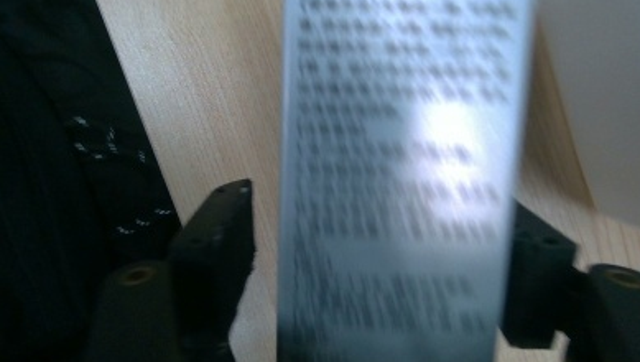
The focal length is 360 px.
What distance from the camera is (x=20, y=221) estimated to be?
18.1 cm

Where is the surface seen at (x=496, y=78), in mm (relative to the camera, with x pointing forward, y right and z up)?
(51, 25, 15)

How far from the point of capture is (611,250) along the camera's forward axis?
0.462ft

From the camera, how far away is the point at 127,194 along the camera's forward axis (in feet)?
0.643

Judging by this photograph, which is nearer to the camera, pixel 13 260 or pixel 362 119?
pixel 362 119

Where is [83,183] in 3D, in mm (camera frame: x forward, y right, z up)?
(192, -127, -1)

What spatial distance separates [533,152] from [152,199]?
18.7cm

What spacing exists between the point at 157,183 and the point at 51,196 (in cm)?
5.2

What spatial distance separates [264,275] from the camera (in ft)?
0.491

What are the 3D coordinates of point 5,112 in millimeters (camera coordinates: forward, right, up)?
(180, -158, 34)

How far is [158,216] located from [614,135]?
20.7 cm

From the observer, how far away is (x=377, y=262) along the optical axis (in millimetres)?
56

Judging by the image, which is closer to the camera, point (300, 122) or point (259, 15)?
point (300, 122)

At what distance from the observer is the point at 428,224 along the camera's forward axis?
0.180 ft

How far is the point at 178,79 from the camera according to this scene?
0.141 meters

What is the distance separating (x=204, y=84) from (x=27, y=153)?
114mm

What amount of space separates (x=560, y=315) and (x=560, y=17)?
104mm

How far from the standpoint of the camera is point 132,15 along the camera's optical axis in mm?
140

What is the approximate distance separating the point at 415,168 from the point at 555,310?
0.043 metres

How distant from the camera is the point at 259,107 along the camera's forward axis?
0.141 metres

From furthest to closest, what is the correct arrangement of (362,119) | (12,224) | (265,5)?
(12,224) → (265,5) → (362,119)

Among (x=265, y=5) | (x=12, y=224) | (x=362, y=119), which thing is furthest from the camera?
(x=12, y=224)

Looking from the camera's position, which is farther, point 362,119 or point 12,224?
point 12,224
